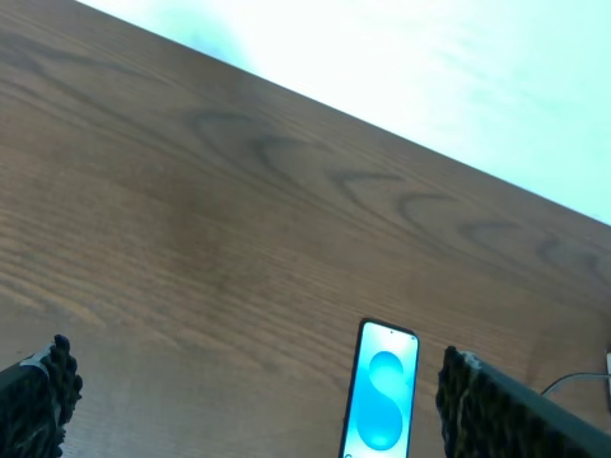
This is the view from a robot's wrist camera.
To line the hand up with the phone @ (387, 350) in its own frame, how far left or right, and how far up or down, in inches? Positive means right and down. 5.6, 10.1
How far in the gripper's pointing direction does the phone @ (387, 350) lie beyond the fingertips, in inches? 11.4
